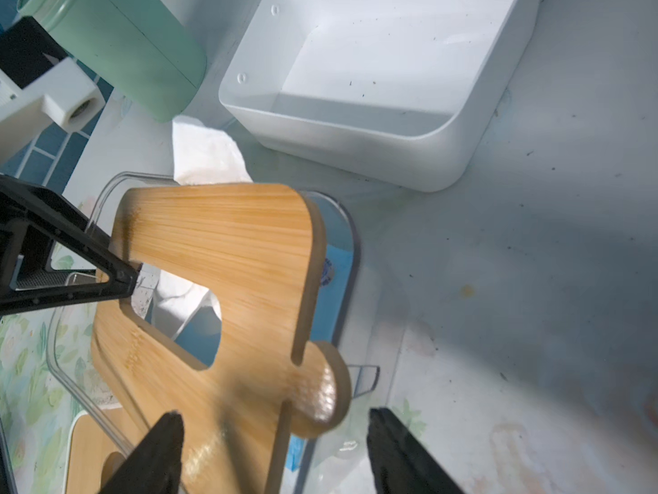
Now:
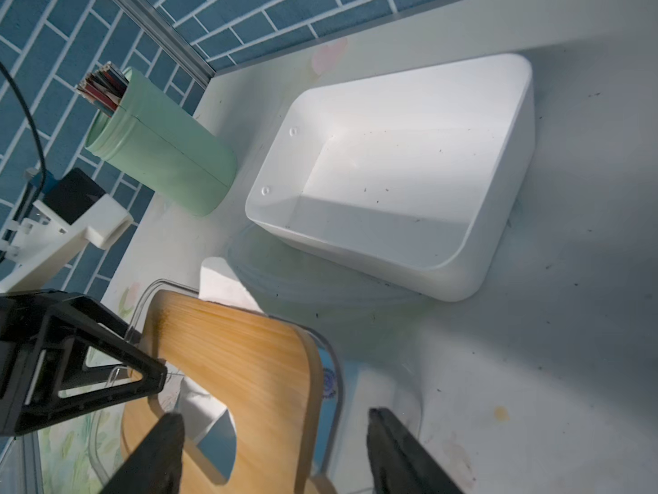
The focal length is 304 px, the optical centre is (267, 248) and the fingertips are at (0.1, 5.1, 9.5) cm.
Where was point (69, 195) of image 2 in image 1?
[19, 53]
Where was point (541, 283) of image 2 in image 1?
[520, 169]
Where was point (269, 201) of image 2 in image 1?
[245, 93]
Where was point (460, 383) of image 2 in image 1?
[432, 267]
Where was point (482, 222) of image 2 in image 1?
[477, 94]
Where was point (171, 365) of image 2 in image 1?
[143, 264]
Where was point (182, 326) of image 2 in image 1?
[156, 219]
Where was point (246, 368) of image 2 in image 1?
[232, 244]
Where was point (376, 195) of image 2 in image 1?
[362, 89]
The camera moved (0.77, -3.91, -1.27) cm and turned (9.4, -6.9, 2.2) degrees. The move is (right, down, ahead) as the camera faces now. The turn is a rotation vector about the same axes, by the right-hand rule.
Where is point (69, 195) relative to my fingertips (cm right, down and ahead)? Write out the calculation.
Same point in image 1: (19, 53)
Lens distortion: small, but non-square pixels can throw off triangulation
Depth ≈ 20.4 cm
Right of the camera ≈ -13.4 cm
Down from the camera ≈ -3.3 cm
From the fingertips = (right, down, depth) - fingertips = (-13.4, -3.3, 20.4) - (0.1, 5.1, 9.5) = (-13.5, -8.4, 10.9) cm
Between the fingers? no
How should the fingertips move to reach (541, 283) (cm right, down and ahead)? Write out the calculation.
Same point in image 1: (520, 169)
Lens distortion: small, but non-square pixels can throw off triangulation
Depth ≈ 17.4 cm
Right of the camera ≈ 15.7 cm
Down from the camera ≈ 1.8 cm
From the fingertips = (right, down, depth) - fingertips = (15.7, 1.8, 17.4) - (0.1, 5.1, 9.5) = (15.6, -3.3, 7.9) cm
Between the fingers? no
